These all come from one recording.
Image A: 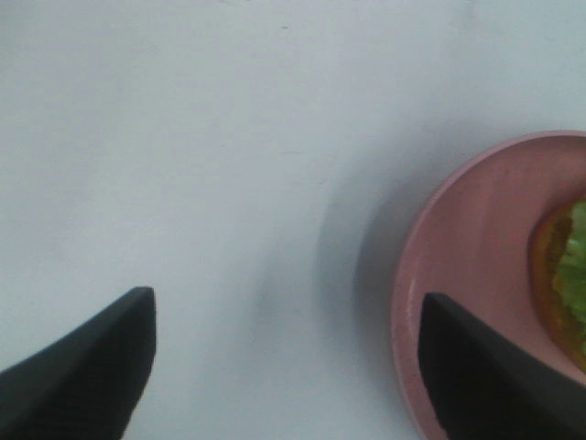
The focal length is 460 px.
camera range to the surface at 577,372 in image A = 10.0 inches.
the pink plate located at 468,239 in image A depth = 10.1 inches.
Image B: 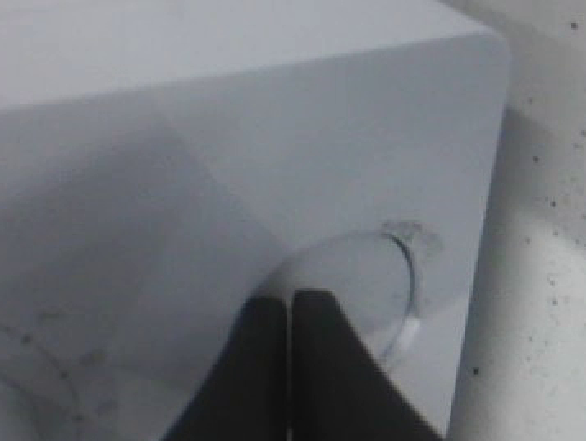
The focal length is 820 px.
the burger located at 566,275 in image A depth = 8.8 inches.
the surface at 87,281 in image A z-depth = 9.4 inches.
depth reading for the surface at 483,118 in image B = 4.9 inches.
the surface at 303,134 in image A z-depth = 10.1 inches.
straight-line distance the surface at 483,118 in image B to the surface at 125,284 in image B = 2.3 inches.
